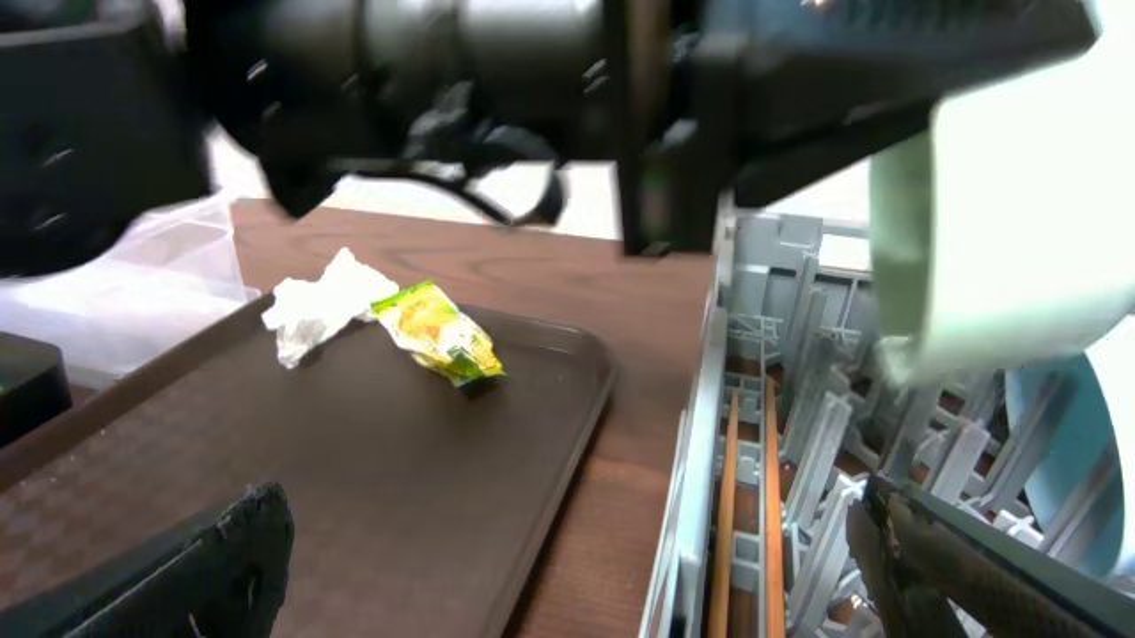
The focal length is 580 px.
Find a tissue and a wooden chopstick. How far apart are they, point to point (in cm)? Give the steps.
Tissue: at (316, 307), depth ≈ 43.2 cm
Wooden chopstick: at (722, 550), depth ≈ 26.5 cm
Gap across the image ≈ 28.3 cm
Depth gap = 43.2 - 26.5 = 16.7 cm
Straight-line distance = √(gap across the image² + depth gap²) = √(28.3² + 16.7²) = 32.9 cm
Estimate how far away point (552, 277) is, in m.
0.538
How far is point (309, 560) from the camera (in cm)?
27.1
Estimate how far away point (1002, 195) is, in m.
0.132
